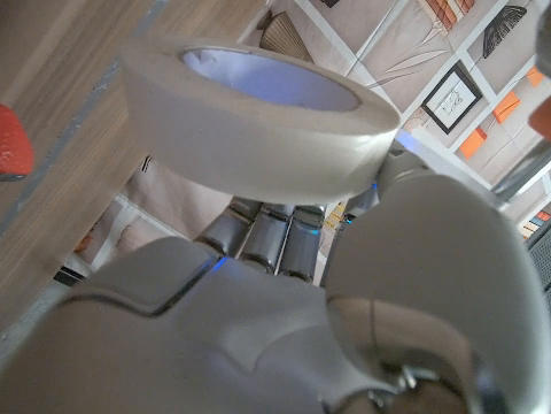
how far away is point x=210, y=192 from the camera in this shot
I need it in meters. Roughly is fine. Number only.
0.59
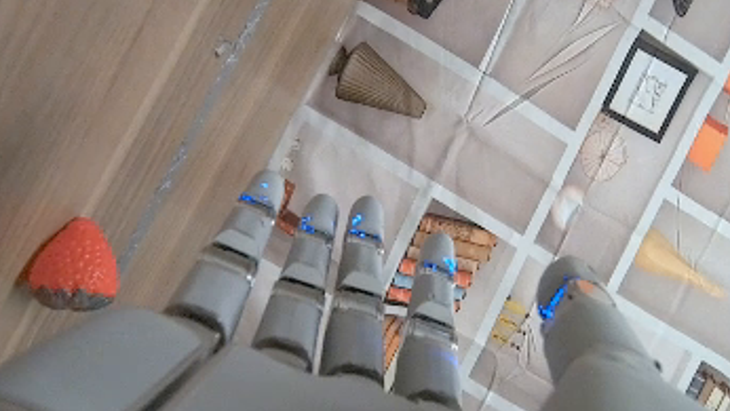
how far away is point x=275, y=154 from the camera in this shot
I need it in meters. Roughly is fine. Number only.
0.64
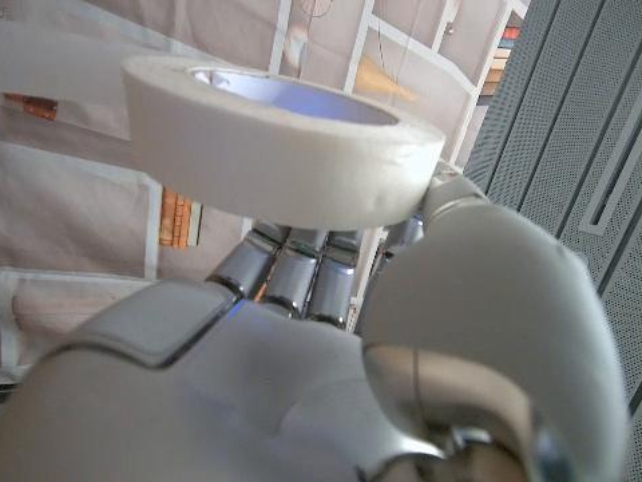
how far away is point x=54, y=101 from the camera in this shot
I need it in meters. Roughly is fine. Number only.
0.45
